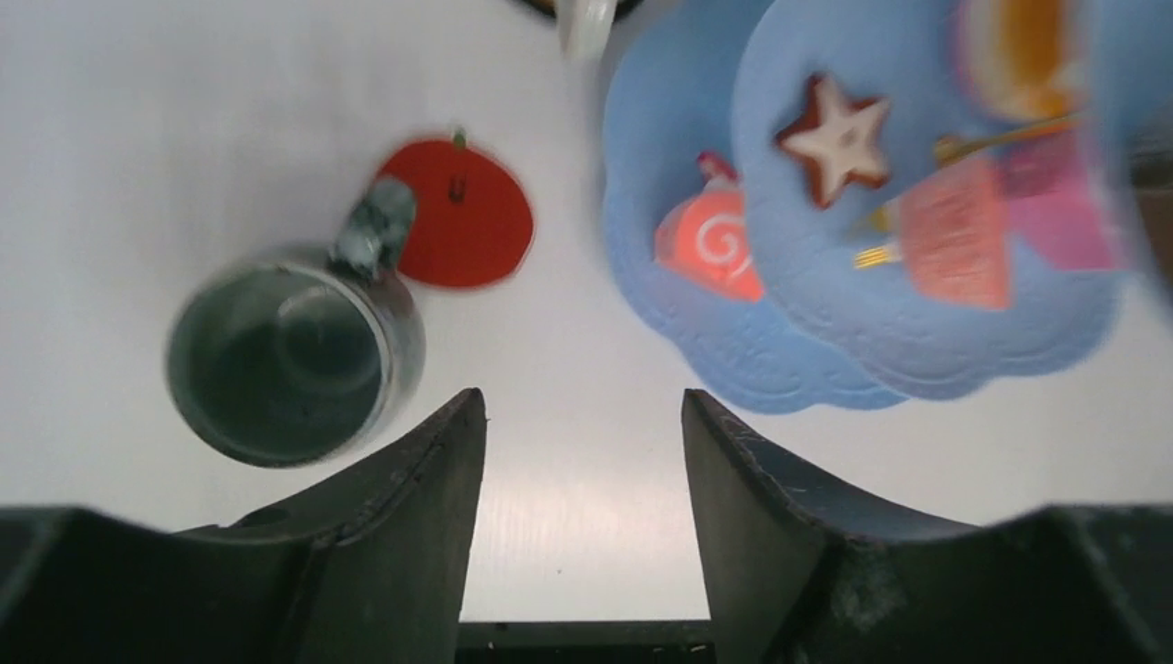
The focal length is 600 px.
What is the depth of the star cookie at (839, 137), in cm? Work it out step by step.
Actual span ≈ 4.4 cm
Edge pixels: (814, 201), (855, 101)
Span in the image = √((855 - 814)² + (201 - 101)²) = 108 px
Distance from the camera = focal length × actual span / span in the image = 600 × 4.4 / 108 = 24.4 cm
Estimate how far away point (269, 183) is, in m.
0.29
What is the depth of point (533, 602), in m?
0.34
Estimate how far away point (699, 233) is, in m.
0.30
